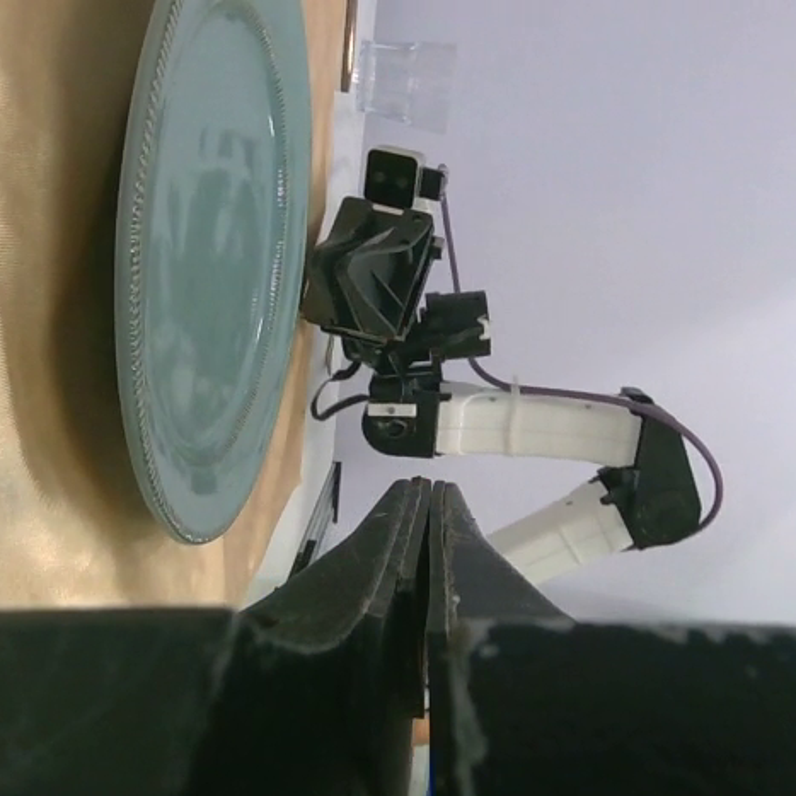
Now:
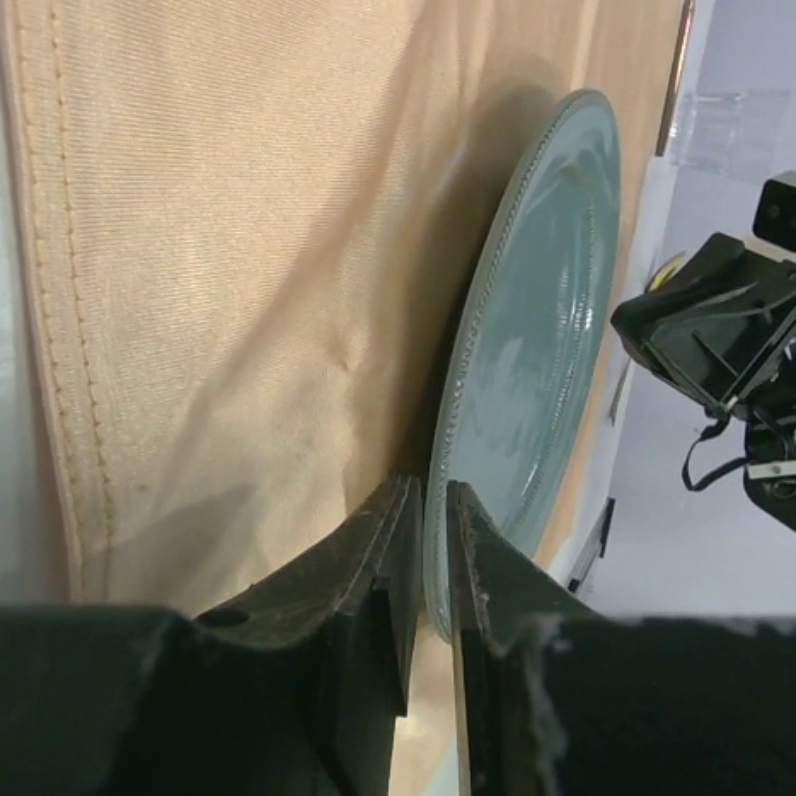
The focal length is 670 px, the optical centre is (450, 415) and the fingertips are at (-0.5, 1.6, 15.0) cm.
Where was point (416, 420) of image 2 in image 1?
[91, 244]
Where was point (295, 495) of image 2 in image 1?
out of view
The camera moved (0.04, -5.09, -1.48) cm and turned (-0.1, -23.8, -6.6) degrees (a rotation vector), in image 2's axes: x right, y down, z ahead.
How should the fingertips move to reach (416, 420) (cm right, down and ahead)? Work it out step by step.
Match in image 1: (91, 244)
Lens distortion: small
With the camera's turn undone = (91, 244) rotated by (0.1, 23.8, 6.6) degrees = (417, 241)
Shift in y = 241 - 420 = -179 px
Pixels from centre = 241 - 415 = -174 px
Depth = (focal length * move down - pixels from centre * move ahead) / shift = (670 * (-5.09) - (-174) * (-1.48)) / (-179) = (-3410.3 - 257.52) / (-179) = -3667.82 / (-179) = 20.5 cm
Right of the camera = (x - centre x) * depth / focal length = (416 - 450) * 20.5 / 670 = -1.0 cm
Down from the camera = (y - centre y) * depth / focal length = (420 - 415) * 20.5 / 670 = 0.2 cm
From the fingertips = (right, down, depth) - fingertips = (-1.0, 0.2, 20.5) - (-0.5, 1.6, 15.0) = (-0.5, -1.4, 5.5) cm
Would the fingertips close on that exact spot? no
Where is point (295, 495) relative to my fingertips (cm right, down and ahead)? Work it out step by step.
Match in image 1: out of view, so can't triangulate
Depth ≈ 15.2 cm
Right of the camera = (x - centre x) * depth / focal length = (295 - 450) * 15.2 / 670 = -3.5 cm
Down from the camera = (y - centre y) * depth / focal length = (495 - 415) * 15.2 / 670 = 1.8 cm
From the fingertips = (right, down, depth) - fingertips = (-3.5, 1.8, 15.2) - (-0.5, 1.6, 15.0) = (-3.0, 0.2, 0.2) cm
Would the fingertips close on that exact spot? maybe
